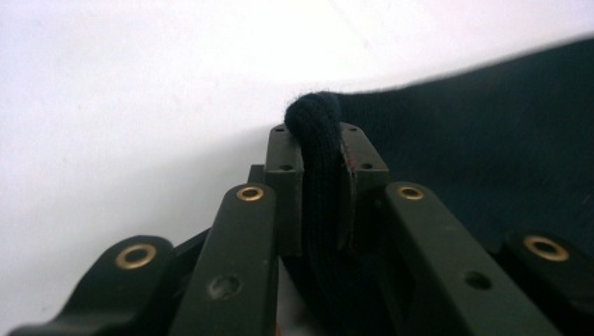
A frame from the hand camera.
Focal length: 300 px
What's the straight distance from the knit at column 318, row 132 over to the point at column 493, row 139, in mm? around 116 millimeters
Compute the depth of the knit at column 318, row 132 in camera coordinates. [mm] around 99 millimeters
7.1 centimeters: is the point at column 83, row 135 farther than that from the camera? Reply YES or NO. YES
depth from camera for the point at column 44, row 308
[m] around 0.087 meters
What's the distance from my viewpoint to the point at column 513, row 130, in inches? around 6.6 inches
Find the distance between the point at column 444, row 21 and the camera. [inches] around 9.9 inches
